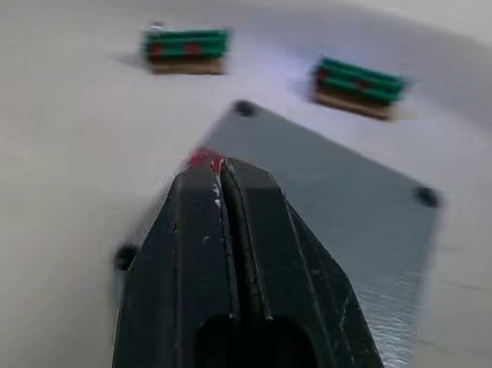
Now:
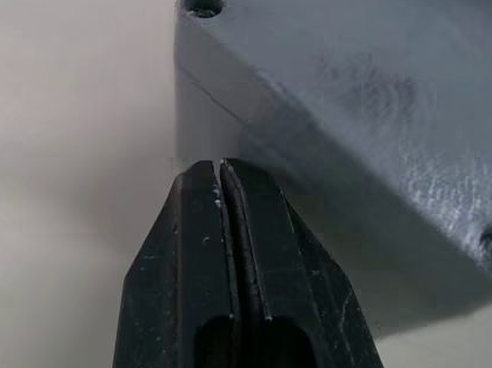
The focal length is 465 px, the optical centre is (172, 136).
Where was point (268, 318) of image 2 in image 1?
on the gripper
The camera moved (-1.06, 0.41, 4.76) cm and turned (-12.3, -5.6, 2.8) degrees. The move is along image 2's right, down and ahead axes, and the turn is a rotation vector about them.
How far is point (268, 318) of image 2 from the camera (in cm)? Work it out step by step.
Same point in image 1: it moves with the camera, so can't triangulate
Depth ≈ 5.7 cm
